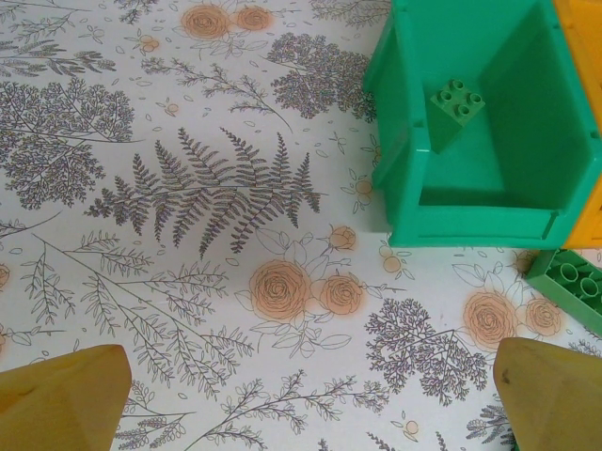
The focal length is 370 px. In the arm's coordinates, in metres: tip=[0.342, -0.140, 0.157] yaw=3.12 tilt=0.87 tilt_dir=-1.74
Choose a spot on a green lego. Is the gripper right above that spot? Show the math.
Green lego: pixel (456, 100)
Going straight down, the gripper lands at: (272, 372)
Gap right in the picture ≈ 0.126 m
Gap up in the picture ≈ 0.182 m
Picture right, in the arm's axes = (cos(yaw), sin(yaw)) = (cos(3.12), sin(3.12)) = (-1.000, 0.022)
Picture up, in the arm's axes = (-sin(yaw), cos(yaw)) = (-0.022, -1.000)
Move = gap right × picture right + gap up × picture up = 0.126 × (-1.000, 0.022) + 0.182 × (-0.022, -1.000) = (-0.130, -0.179) m
Goal = tip + move = (0.342, -0.140) + (-0.130, -0.179) = (0.212, -0.319) m
Distance to move = √((-0.130)² + (-0.179)²) = 0.221 m
Lined up (within 0.02 m)? 0.221 ≥ 0.02, so no
